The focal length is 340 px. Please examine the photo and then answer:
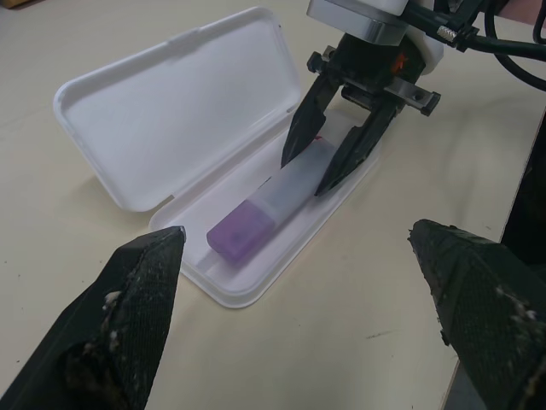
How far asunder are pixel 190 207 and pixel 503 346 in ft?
0.674

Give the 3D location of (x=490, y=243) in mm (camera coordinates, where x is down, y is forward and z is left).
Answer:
(8, 75, -49)

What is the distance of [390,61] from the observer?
205 mm

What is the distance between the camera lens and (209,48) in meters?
0.245

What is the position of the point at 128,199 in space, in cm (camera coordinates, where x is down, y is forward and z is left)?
(-0.6, 21.3, 9.0)

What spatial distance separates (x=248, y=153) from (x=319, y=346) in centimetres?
15.7

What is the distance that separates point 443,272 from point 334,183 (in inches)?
6.08

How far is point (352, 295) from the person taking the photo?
20.7 cm

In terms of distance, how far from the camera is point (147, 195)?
221 millimetres

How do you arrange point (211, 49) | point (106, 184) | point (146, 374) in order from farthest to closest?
point (211, 49) → point (106, 184) → point (146, 374)

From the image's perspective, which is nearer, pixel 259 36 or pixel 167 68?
pixel 167 68

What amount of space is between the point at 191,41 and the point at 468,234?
220 millimetres

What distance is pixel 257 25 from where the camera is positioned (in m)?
0.275

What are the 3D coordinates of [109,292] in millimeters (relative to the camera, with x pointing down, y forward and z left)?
(16, 64, 30)

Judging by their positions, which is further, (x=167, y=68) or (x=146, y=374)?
(x=167, y=68)

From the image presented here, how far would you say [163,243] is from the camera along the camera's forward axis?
8.4cm

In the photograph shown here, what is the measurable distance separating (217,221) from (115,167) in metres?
0.072

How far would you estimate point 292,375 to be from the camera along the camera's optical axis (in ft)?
0.576

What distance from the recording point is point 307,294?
20.6cm

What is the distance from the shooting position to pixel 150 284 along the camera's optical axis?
0.074 m

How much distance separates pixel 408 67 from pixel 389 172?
8.5 centimetres

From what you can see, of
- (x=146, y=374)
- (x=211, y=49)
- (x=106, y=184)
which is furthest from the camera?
(x=211, y=49)

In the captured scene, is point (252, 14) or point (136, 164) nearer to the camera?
point (136, 164)
